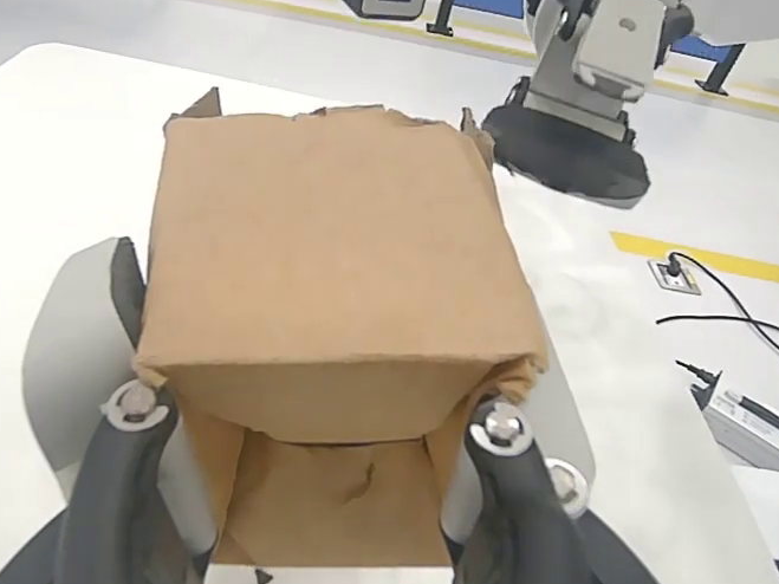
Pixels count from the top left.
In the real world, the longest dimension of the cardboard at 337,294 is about 10.7 centimeters.
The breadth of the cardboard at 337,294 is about 7.0 centimeters.
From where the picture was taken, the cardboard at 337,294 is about 10.6 centimeters away.
